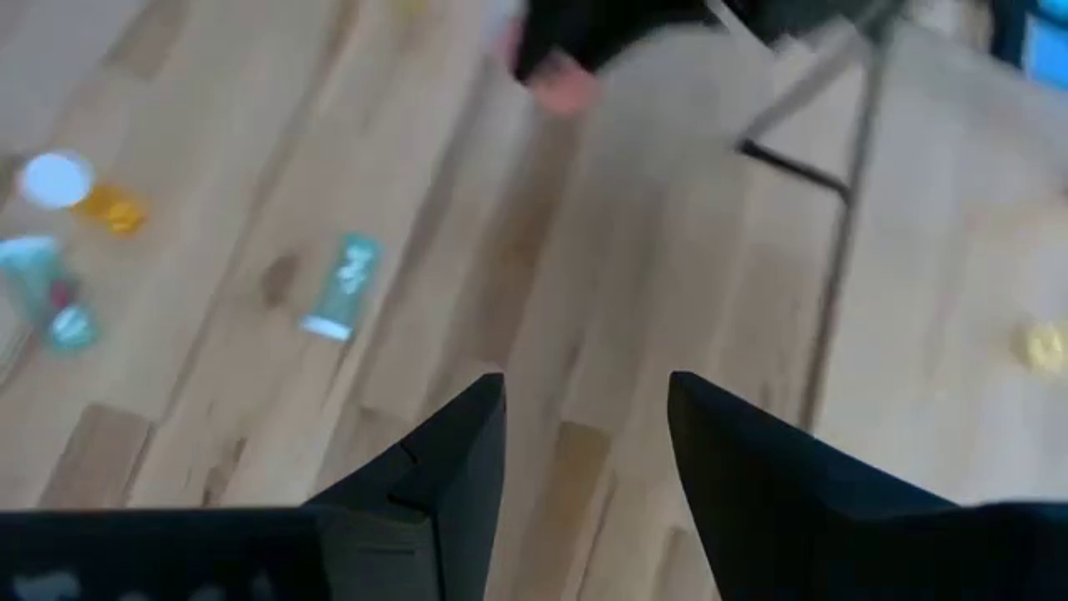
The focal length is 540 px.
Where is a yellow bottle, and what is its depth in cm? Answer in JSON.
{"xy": [57, 182], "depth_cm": 26.3}
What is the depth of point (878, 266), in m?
0.247
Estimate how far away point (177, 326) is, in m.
0.318
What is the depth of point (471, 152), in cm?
37.2
